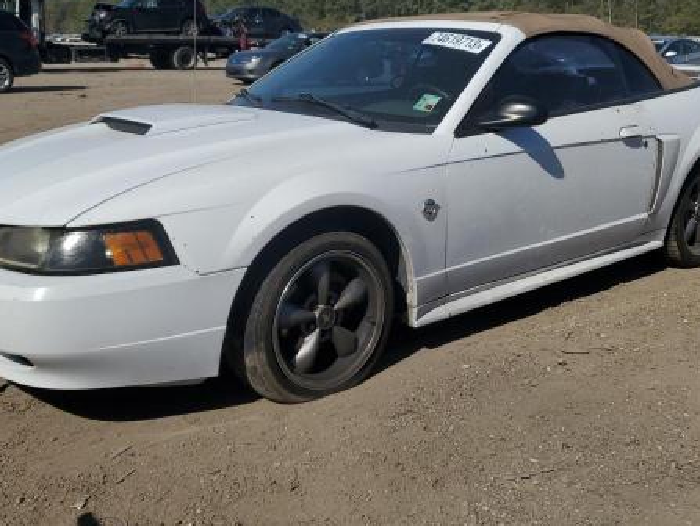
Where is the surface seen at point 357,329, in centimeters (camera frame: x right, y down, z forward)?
(3, 28, 360)

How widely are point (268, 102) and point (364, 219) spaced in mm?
1121

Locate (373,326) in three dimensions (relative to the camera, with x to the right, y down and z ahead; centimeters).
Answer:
(10, 27, 360)

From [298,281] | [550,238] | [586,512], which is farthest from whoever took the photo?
[550,238]

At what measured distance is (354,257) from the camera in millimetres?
3437

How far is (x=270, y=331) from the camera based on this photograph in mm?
3233

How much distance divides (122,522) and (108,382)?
1.77 ft

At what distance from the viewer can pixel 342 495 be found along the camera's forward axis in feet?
9.29

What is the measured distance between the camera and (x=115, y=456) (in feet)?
10.1

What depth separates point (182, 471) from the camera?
296cm

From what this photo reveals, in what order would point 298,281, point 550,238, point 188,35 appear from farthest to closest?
point 188,35, point 550,238, point 298,281

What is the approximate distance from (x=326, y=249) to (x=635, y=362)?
1565 millimetres

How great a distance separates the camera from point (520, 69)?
4113mm

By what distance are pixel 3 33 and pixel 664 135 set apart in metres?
15.3

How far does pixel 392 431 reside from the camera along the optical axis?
10.6 ft

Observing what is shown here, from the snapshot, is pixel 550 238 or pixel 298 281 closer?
pixel 298 281

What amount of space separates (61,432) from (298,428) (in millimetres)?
891

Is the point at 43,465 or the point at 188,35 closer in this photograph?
the point at 43,465

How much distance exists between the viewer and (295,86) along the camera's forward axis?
437 centimetres

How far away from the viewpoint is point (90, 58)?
2903 cm

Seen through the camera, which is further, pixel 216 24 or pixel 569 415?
pixel 216 24

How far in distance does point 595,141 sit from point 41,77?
20.8 metres

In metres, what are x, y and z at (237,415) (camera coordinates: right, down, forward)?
(-0.44, 0.60, 3.36)
